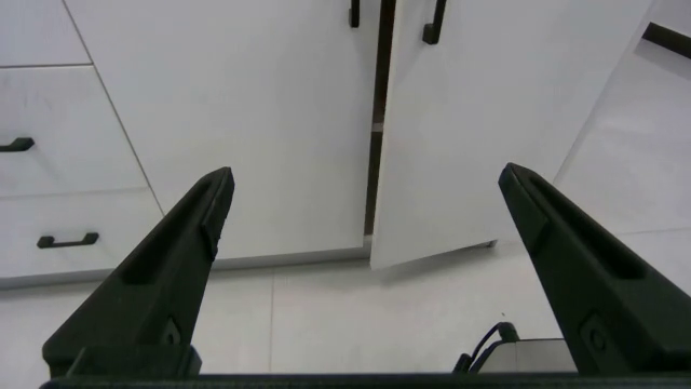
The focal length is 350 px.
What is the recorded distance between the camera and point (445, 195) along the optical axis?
2.224ft

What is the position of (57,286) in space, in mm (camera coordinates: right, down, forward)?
(-667, 197, 819)

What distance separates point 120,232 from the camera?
0.667m

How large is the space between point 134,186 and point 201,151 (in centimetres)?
13.9

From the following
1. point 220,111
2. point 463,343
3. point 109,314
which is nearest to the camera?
point 109,314

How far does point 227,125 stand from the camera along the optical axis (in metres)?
0.553

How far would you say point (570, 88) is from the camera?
57.9 cm

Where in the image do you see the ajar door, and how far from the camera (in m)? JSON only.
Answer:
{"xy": [486, 130], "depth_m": 0.602}

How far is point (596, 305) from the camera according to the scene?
81 mm

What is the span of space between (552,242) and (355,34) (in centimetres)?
46.3

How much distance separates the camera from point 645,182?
1.234 m

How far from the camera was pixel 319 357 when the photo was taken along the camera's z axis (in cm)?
71.7

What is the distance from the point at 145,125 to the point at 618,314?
599 millimetres

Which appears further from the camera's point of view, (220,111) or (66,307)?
(66,307)

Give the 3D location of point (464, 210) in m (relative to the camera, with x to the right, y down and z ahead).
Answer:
(0.243, 0.017, 0.722)

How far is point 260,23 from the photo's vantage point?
464mm

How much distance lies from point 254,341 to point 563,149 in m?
0.720
